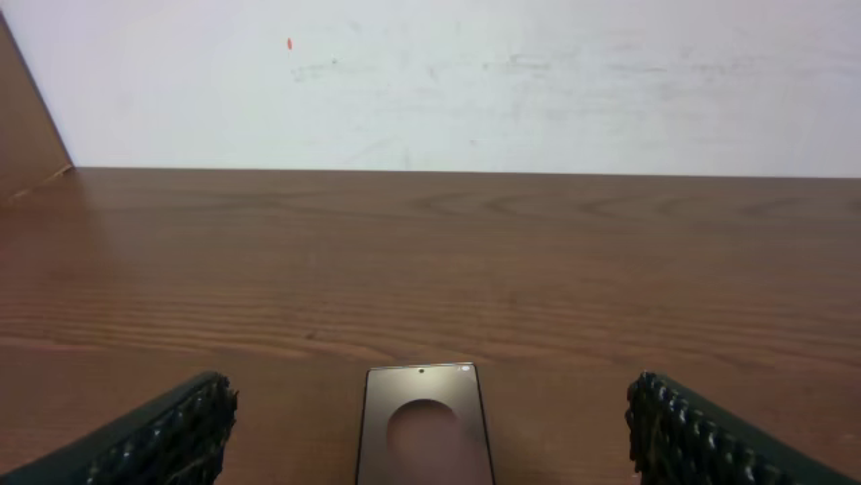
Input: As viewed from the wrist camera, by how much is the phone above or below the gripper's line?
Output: 0.151 m down
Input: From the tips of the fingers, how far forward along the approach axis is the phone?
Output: Approx. 0.114 m
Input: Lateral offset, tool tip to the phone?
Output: 0.006 m to the left
